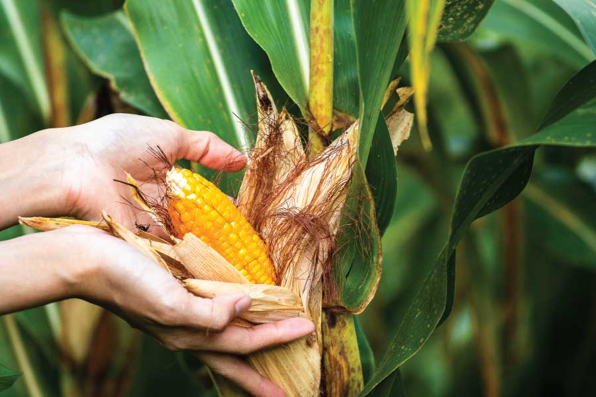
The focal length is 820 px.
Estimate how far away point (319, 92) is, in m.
0.594
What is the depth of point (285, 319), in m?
0.566
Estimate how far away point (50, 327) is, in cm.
83.4
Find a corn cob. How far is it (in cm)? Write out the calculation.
Position in the image: (216, 223)
Opposite edges: (167, 175), (274, 282)
Size in the image = √((274 - 167)² + (282 - 175)²) = 151 px
Actual size ≈ 10.5 cm
Distance = focal length × actual size / size in the image = 820 × 10.5 / 151 = 57.0 cm
